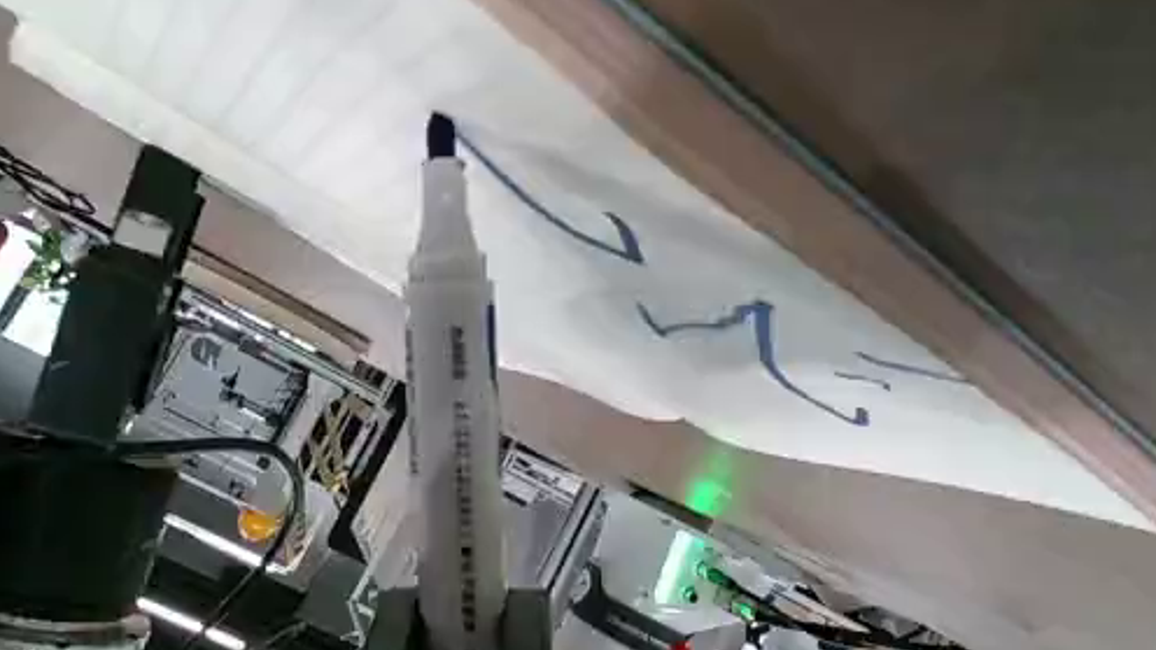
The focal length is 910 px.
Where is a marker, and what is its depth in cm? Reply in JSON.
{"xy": [453, 364], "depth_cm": 13.4}
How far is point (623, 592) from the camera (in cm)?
92.2
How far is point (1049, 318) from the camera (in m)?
0.12
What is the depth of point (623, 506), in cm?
97.7
